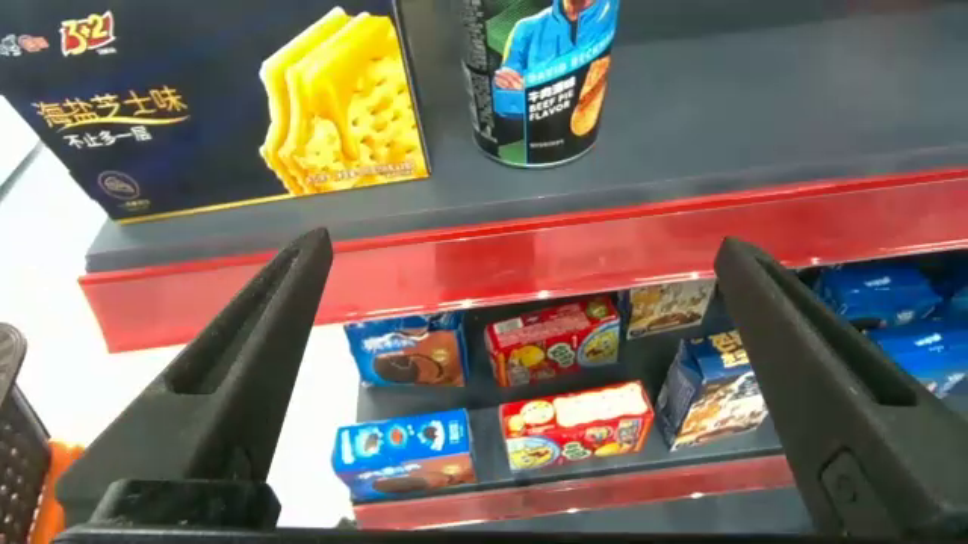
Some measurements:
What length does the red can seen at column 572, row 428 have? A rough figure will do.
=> I'd guess 6 in.
